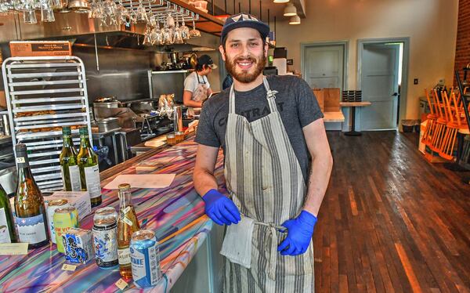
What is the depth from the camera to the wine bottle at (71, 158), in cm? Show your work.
Edges: (64, 126), (72, 191)
Real span across the line of sight ~ 26.4 cm
Span in pixels = sqrt((72 - 64)**2 + (191 - 126)**2) = 65 px
Focal length ~ 380 px
Depth = focal length * real span / span in pixels = 380 * 26.4 / 65 = 154.3 cm
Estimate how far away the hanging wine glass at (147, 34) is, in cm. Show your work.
Edges: (147, 25), (147, 45)
Real span across the line of sight ~ 16.2 cm
Span in pixels = 45 - 25 = 20 px
Depth = focal length * real span / span in pixels = 380 * 16.2 / 20 = 307.8 cm
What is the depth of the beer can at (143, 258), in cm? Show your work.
Edges: (141, 229), (147, 288)
Real span across the line of sight ~ 15.4 cm
Span in pixels = sqrt((147 - 141)**2 + (288 - 229)**2) = 59 px
Depth = focal length * real span / span in pixels = 380 * 15.4 / 59 = 99.2 cm
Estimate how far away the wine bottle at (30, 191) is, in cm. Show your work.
Edges: (20, 143), (34, 247)
Real span across the line of sight ~ 34.3 cm
Span in pixels = sqrt((34 - 20)**2 + (247 - 143)**2) = 105 px
Depth = focal length * real span / span in pixels = 380 * 34.3 / 105 = 124.1 cm
